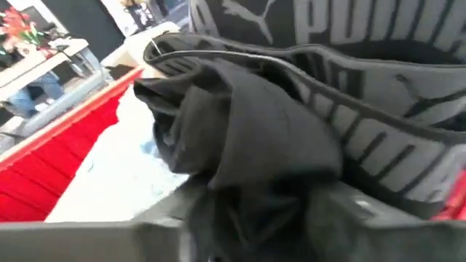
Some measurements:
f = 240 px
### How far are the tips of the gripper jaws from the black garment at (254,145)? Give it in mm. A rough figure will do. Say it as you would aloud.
thirty-four millimetres

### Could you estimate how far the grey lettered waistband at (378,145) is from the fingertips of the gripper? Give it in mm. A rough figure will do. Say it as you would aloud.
fifty-one millimetres

